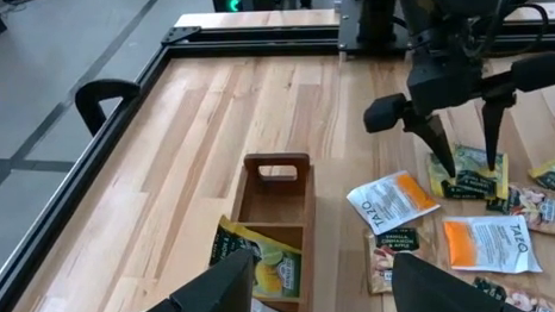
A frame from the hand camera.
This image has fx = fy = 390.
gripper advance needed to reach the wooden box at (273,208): 308 mm.
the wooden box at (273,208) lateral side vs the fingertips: Left.
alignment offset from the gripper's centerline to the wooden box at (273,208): 36 mm to the left / 97 mm down.
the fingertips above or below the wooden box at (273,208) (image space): Below.
